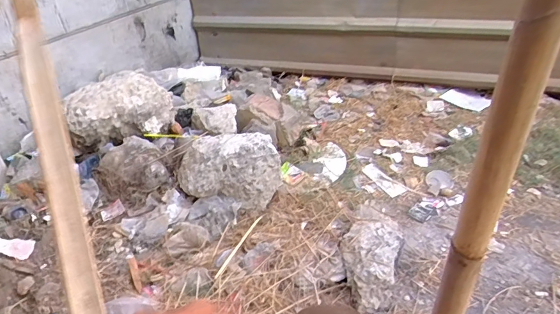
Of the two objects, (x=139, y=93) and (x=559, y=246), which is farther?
(x=139, y=93)

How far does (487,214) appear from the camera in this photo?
0.45 meters

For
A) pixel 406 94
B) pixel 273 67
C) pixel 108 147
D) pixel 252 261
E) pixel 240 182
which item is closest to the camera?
pixel 252 261

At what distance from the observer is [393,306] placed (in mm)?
960

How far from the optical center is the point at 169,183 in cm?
133.1

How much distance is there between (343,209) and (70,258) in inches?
41.59

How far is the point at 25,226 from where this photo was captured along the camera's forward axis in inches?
47.47

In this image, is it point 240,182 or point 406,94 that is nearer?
point 240,182

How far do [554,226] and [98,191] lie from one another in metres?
1.46

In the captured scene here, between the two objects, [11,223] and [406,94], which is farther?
[406,94]

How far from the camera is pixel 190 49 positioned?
2.22 meters

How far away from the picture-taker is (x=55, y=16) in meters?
1.51

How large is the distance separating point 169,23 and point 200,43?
26.1 centimetres

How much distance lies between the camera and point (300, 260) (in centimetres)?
105.2

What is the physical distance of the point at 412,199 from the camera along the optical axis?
1292 millimetres

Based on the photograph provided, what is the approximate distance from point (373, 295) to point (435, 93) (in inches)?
46.17

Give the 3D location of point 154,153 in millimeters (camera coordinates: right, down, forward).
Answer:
(-451, -13, 1347)

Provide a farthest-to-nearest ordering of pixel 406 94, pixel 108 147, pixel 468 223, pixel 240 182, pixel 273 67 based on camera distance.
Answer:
pixel 273 67, pixel 406 94, pixel 108 147, pixel 240 182, pixel 468 223

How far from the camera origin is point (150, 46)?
6.373 ft

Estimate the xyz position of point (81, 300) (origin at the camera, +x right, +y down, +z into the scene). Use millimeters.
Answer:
(-120, 87, 226)

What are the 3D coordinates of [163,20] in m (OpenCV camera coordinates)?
(-0.612, -0.720, 1.980)

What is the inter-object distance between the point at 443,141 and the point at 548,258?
57.1cm

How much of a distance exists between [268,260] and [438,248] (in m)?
0.51
